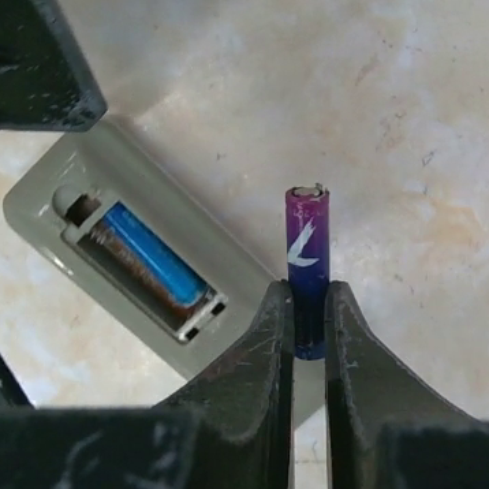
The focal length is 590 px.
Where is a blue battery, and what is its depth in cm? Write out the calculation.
Pixel: (171, 272)
Opposite edges: (108, 211), (197, 299)
Size in the image = √((197 - 108)² + (299 - 211)²) = 125 px
Actual size ≈ 4.2 cm
Distance from the camera = focal length × actual size / size in the image = 590 × 4.2 / 125 = 19.8 cm
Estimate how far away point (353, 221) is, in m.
0.221
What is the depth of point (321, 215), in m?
0.135
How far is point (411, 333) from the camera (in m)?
0.233
